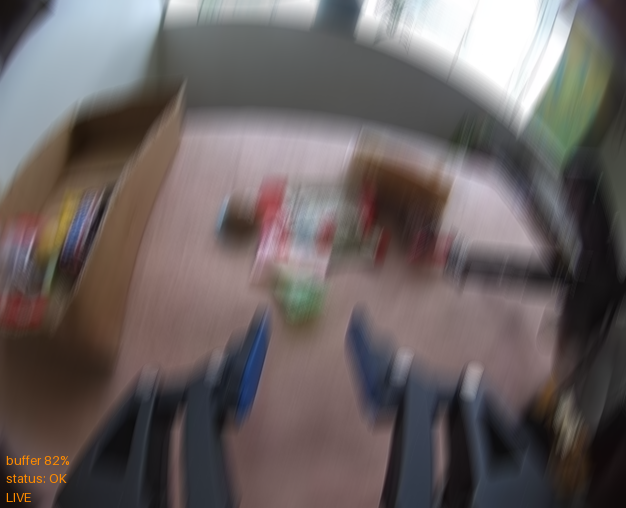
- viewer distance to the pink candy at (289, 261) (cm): 16.1
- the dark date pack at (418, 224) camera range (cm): 19.3
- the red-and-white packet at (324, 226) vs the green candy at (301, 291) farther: red-and-white packet
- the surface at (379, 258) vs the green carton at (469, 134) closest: surface at (379, 258)
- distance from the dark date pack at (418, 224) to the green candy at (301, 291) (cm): 12.0
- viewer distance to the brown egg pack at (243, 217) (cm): 16.8
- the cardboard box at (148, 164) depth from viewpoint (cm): 13.7
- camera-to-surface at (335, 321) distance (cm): 15.0
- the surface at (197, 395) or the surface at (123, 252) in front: surface at (197, 395)
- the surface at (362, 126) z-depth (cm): 75.0
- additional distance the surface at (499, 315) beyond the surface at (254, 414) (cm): 7.7
